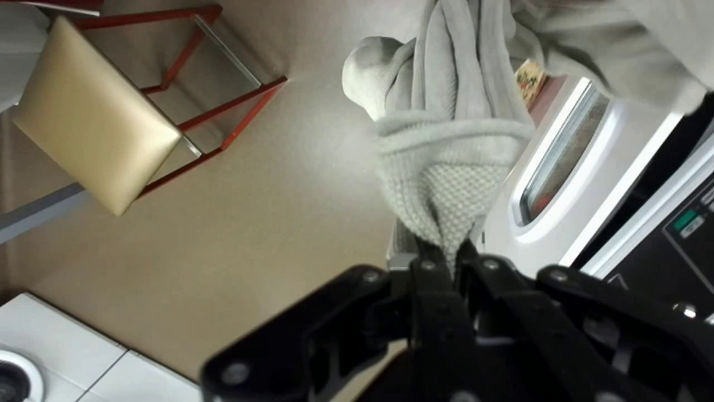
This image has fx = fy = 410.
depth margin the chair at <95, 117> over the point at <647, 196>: 18.9 inches.
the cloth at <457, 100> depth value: 6.0 inches.
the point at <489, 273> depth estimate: 4.9 inches.
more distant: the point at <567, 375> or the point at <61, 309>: The point at <61, 309>.
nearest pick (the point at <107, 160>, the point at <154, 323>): The point at <107, 160>.
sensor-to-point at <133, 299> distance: 87.4 inches.
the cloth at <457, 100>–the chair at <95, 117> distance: 41.7 inches.
